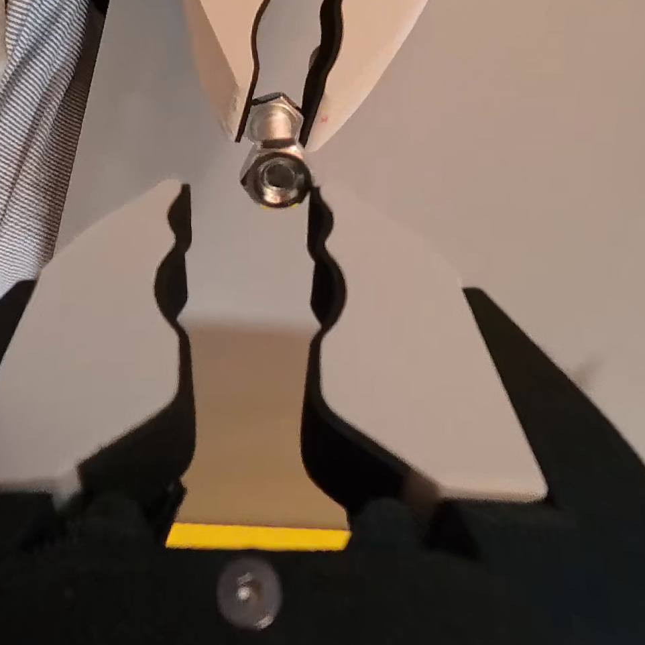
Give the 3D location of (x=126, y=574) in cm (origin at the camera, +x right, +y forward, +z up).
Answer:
(-1.9, 5.5, -2.3)

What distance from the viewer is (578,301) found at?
366mm

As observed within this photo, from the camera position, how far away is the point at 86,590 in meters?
0.054

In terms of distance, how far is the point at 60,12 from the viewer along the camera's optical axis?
0.283m

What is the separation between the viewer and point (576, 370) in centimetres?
39.0

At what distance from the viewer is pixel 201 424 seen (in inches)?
13.50

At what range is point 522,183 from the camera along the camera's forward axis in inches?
12.55

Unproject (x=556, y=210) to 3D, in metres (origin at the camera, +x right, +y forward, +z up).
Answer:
(0.135, 0.332, 0.072)

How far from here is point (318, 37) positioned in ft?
0.832

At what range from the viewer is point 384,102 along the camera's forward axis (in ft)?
0.911

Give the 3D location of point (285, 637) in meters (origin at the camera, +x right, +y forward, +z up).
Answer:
(-0.004, 0.054, -0.026)

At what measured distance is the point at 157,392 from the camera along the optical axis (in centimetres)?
7.5
